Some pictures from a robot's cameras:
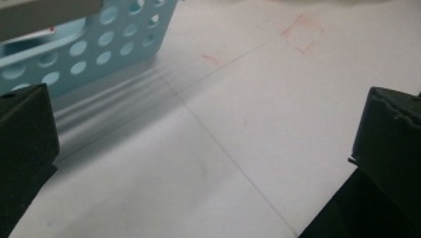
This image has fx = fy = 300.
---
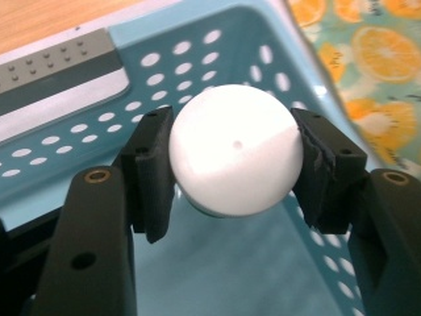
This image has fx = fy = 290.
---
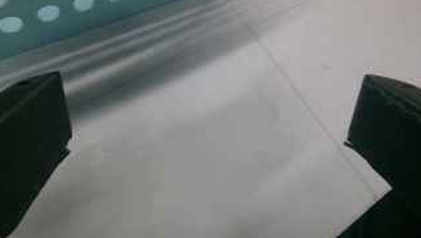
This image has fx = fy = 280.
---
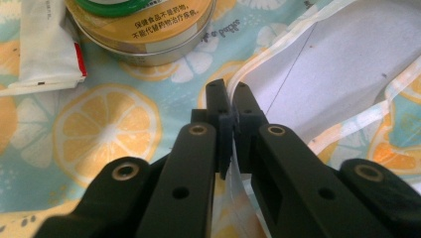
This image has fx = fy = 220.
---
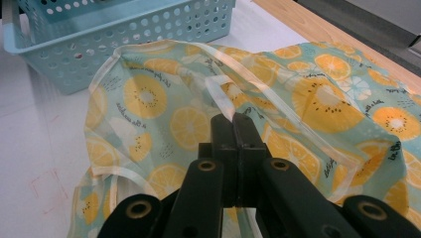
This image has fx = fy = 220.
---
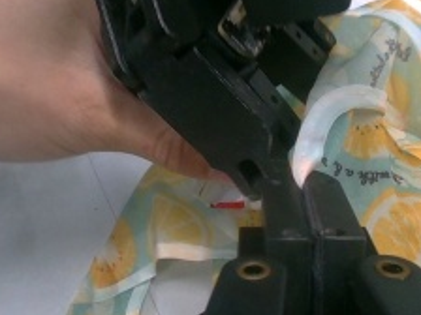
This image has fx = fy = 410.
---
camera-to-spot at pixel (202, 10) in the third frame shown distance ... 15.1cm
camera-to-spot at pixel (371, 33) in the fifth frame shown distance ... 130.9cm
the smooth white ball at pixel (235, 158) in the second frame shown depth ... 9.2cm
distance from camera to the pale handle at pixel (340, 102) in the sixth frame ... 13.5cm
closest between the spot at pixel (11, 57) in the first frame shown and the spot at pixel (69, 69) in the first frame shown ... The spot at pixel (11, 57) in the first frame shown
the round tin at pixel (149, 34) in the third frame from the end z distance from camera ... 9.3cm
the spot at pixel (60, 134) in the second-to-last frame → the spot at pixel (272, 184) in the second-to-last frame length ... 28.2cm
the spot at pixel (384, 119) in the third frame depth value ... 7.5cm
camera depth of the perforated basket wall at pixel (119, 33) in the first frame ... 14.5cm
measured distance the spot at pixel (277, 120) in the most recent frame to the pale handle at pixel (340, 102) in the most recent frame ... 3.4cm
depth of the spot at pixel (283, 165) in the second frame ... 9.4cm
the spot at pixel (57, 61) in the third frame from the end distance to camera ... 10.1cm
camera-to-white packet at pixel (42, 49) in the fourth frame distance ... 10.1cm
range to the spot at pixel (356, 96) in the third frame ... 15.5cm
